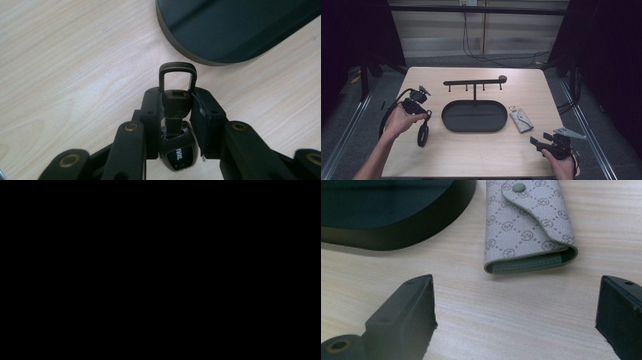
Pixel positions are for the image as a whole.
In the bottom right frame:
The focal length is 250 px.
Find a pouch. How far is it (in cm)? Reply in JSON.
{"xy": [526, 216], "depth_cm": 18.4}
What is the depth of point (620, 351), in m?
0.084
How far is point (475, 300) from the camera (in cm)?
18.0
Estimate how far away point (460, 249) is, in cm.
21.3
